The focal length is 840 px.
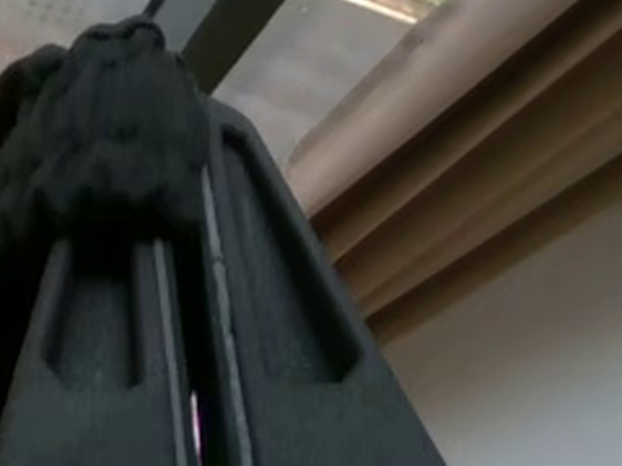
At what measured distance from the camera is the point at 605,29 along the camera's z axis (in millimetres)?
632

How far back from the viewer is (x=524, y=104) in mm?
694

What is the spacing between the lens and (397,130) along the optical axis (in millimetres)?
744

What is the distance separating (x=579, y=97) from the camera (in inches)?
27.02

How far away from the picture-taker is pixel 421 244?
83.1 centimetres

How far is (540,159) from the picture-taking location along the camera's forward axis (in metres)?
0.731

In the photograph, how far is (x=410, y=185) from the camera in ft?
2.544

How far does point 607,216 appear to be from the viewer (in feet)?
2.555

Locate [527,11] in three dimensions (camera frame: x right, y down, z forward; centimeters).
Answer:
(15.1, -16.1, 64.5)

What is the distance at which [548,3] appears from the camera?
25.07 inches
